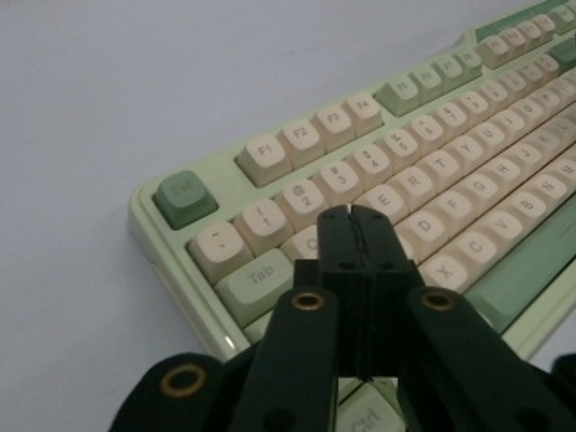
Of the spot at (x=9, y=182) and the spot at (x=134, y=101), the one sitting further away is the spot at (x=134, y=101).
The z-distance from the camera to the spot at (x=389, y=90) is 20 cm.
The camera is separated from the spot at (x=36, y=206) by 19 cm.
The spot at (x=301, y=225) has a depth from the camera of 15 cm.
